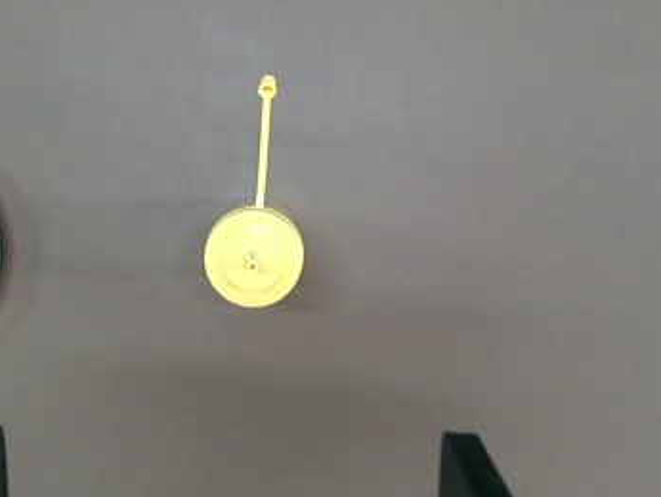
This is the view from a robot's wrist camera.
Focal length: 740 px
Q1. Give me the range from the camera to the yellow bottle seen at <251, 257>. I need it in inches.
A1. Its depth is about 17.8in.

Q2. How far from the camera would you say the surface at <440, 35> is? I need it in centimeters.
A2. Estimated at 61.6cm.

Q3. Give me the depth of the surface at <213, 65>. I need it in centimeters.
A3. I'd estimate 60.5cm.

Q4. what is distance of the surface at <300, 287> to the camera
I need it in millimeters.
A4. That's 629mm.

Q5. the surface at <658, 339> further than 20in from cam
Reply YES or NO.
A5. YES.

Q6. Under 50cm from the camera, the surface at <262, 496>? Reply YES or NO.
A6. NO.

